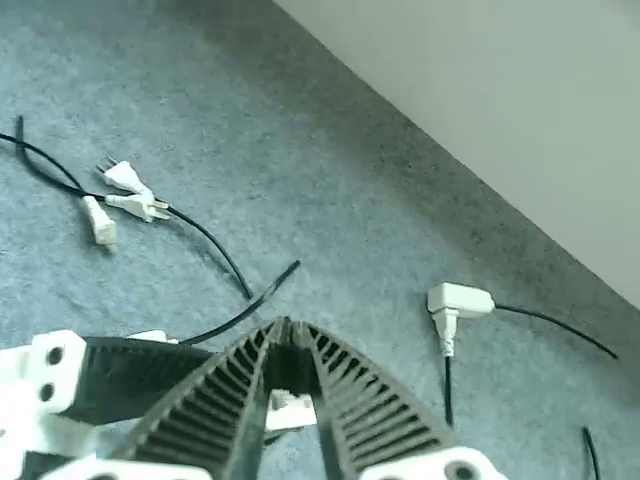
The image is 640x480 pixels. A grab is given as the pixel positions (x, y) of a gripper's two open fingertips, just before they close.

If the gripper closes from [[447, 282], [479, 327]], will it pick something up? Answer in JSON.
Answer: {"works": true}

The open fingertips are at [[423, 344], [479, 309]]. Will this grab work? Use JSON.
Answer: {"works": false, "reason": "finger_hits_object"}

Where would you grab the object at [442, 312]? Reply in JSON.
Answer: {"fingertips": [[435, 275], [475, 333]]}

